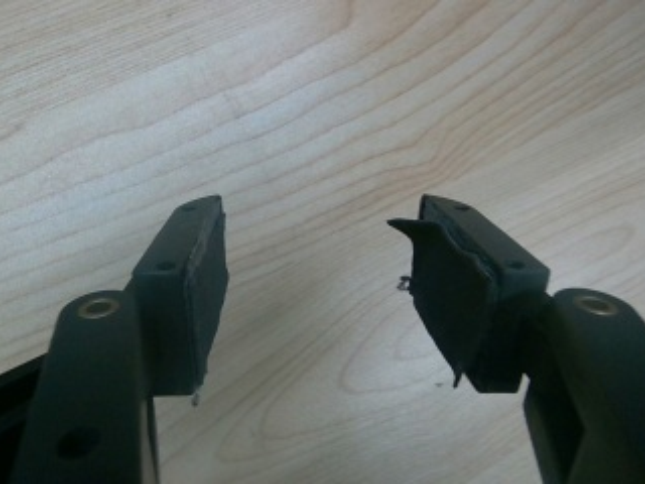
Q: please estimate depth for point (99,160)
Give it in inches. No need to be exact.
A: Roughly 6 in
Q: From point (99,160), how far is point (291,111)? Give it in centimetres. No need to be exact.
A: Roughly 7 cm
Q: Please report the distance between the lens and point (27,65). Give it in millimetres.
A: Roughly 148 mm
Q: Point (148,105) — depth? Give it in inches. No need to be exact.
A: Roughly 6 in
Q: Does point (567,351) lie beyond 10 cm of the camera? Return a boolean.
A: False
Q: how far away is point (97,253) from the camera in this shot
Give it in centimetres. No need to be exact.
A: Roughly 14 cm
